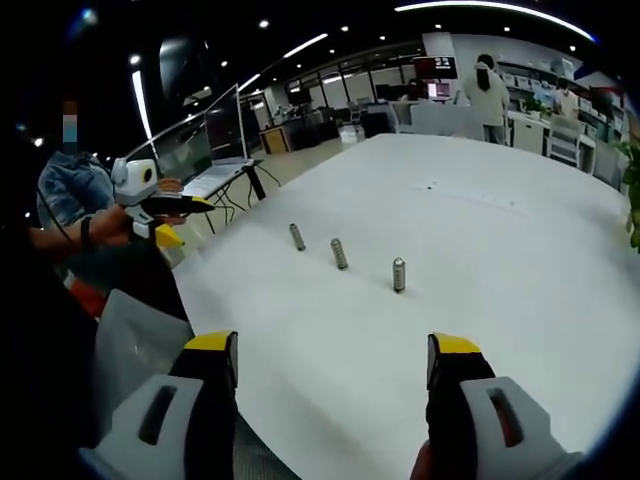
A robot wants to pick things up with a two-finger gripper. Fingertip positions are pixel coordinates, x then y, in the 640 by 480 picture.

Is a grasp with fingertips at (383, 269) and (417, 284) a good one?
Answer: Yes

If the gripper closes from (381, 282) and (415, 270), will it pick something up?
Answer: Yes

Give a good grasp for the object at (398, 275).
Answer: [[388, 280], [409, 274]]

